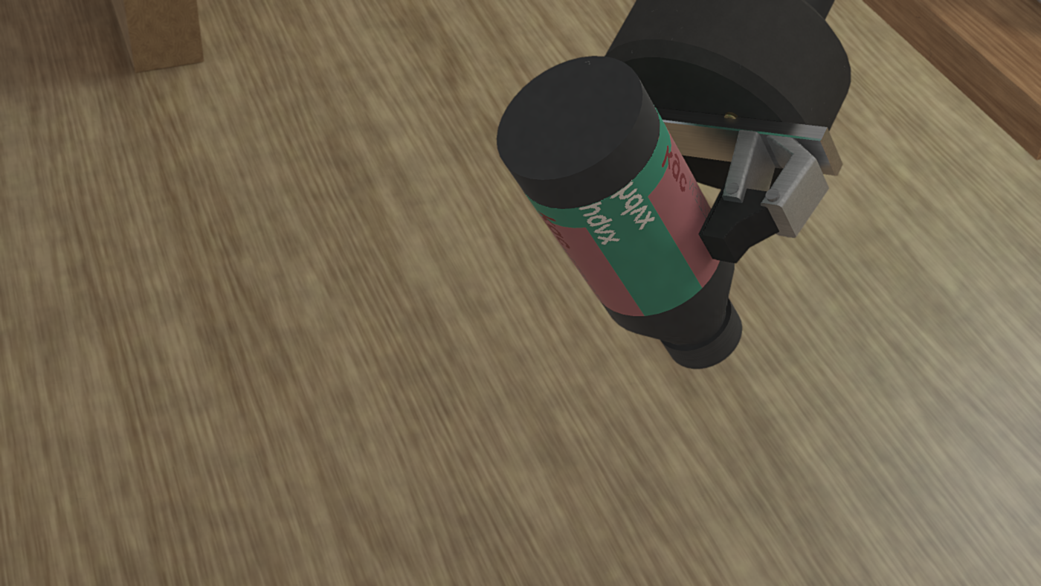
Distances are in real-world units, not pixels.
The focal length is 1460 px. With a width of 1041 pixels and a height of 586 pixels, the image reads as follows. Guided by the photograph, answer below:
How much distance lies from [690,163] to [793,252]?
161.1 cm

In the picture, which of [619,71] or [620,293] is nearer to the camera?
[619,71]

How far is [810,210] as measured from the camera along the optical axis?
1.599 feet

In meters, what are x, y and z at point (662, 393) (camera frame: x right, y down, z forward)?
(0.184, 0.130, 1.888)

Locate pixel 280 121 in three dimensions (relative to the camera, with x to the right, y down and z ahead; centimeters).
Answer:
(-38.4, -27.4, 233.3)

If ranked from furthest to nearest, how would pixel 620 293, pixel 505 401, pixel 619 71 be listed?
pixel 505 401 > pixel 620 293 > pixel 619 71

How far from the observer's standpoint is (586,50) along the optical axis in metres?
2.530

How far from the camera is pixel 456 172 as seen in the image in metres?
2.243

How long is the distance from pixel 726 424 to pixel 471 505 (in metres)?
0.351

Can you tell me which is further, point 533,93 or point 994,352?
point 994,352

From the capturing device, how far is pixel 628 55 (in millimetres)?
506

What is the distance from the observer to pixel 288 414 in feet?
6.024

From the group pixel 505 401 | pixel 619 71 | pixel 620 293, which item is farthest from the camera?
pixel 505 401

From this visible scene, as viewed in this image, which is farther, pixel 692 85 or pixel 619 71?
pixel 692 85

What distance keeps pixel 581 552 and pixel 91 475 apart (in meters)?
0.594

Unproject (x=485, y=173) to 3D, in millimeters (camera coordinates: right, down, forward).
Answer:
(-54, -184, 2244)

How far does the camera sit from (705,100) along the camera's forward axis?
50.5 cm

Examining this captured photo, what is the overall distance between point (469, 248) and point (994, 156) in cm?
87.3

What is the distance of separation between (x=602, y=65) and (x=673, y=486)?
4.418ft

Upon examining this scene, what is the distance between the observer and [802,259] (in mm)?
2111

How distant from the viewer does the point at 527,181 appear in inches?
17.82

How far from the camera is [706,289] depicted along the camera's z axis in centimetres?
49.9

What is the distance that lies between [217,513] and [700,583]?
566mm
